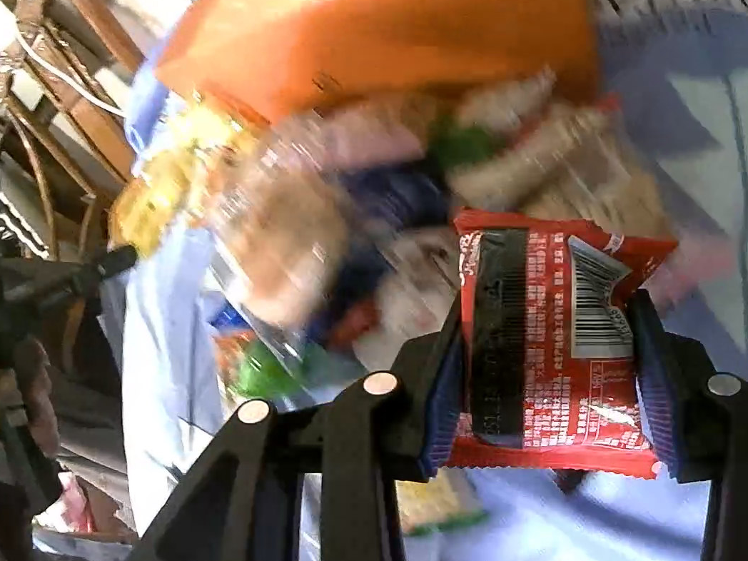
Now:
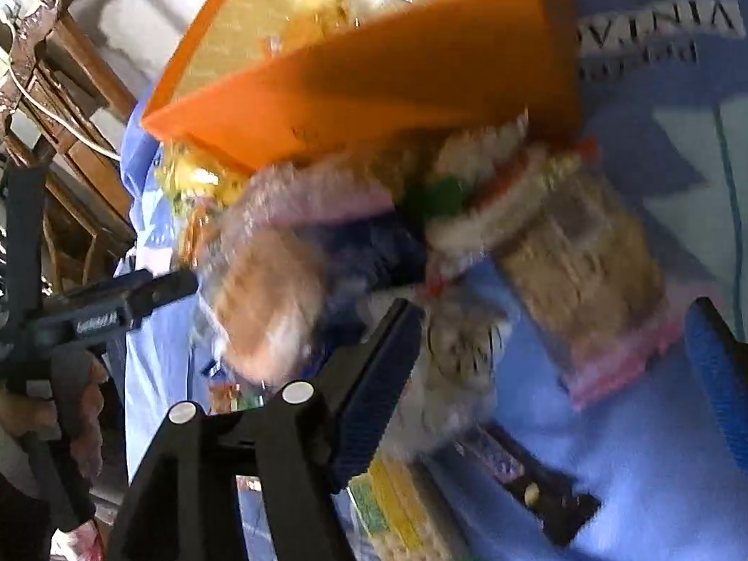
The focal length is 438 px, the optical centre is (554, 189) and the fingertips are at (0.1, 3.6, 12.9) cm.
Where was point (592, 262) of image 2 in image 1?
[610, 212]
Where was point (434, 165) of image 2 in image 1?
[455, 118]
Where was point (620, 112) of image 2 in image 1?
[638, 76]
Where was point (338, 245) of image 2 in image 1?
[362, 189]
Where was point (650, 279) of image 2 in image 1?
[664, 231]
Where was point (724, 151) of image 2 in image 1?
[735, 119]
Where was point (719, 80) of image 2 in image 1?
[731, 53]
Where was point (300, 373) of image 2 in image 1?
[322, 317]
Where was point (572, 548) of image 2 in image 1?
[579, 496]
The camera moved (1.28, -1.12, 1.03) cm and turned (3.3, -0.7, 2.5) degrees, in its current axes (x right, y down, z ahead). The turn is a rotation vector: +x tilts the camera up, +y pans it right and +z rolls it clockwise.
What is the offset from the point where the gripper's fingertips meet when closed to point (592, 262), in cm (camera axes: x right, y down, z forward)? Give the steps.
Match in image 1: (610, 212)
Lens distortion: small
Corrected for the turn = (610, 212) rotated by (-3.3, 0.7, -2.5) degrees = (617, 235)
Parallax in y = 235 - 262 = -27 px
Pixels from centre = 235 - 189 = 46 px
Depth = (focal length * move down - pixels from centre * move ahead) / parallax = (438 * (-1.12) - 46 * 1.03) / (-27) = (-490.56 - 47.38) / (-27) = -537.94 / (-27) = 19.9 cm
Right of the camera = (x - centre x) * depth / focal length = (592 - 554) * 19.9 / 438 = 1.7 cm
Down from the camera = (y - centre y) * depth / focal length = (262 - 189) * 19.9 / 438 = 3.3 cm
From the fingertips = (right, down, depth) - fingertips = (1.7, 3.3, 19.9) - (0.1, 3.6, 12.9) = (1.6, -0.3, 7.0) cm
Between the fingers? no
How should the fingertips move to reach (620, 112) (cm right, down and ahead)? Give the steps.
Match in image 1: (638, 76)
Lens distortion: too large to triangulate
Depth: about 25.6 cm
Right of the camera = (x - centre x) * depth / focal length = (620 - 554) * 25.6 / 438 = 3.9 cm
Down from the camera = (y - centre y) * depth / focal length = (112 - 189) * 25.6 / 438 = -4.5 cm
From the fingertips = (right, down, depth) - fingertips = (3.9, -4.5, 25.6) - (0.1, 3.6, 12.9) = (3.8, -8.1, 12.7) cm
Between the fingers? no
